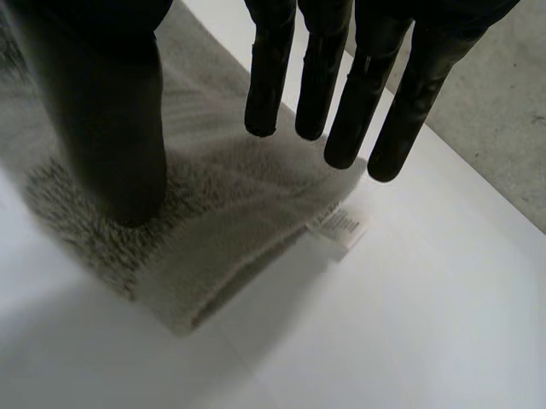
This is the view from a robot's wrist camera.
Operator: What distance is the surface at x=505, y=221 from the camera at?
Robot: 0.468 meters
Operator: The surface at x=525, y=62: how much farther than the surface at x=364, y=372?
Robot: 0.220 meters
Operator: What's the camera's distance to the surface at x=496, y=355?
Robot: 0.310 meters
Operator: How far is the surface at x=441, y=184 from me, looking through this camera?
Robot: 0.446 meters
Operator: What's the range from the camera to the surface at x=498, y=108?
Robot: 0.500 meters
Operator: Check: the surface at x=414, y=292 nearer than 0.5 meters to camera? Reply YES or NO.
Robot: YES
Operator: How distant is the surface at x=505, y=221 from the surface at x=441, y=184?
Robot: 0.117 meters
